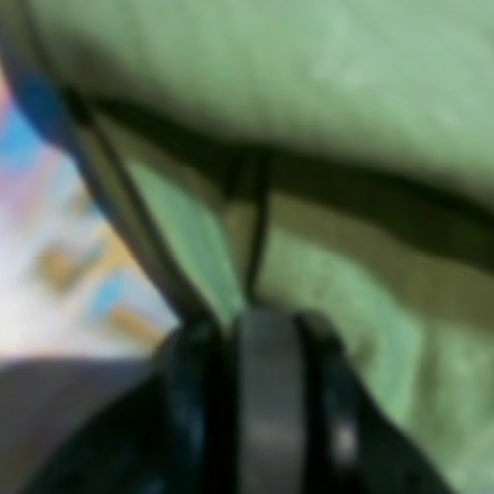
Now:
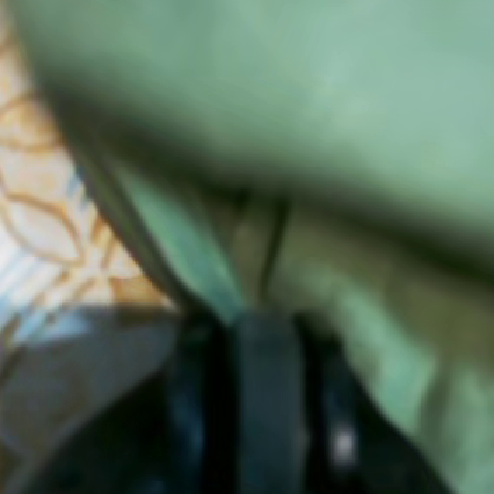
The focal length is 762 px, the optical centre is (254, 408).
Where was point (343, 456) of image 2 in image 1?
on the gripper
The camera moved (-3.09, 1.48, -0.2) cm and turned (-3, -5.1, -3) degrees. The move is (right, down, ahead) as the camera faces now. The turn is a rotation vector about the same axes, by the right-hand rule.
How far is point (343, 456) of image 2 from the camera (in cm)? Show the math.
Match in image 1: it moves with the camera, so can't triangulate
Depth ≈ 8.9 cm
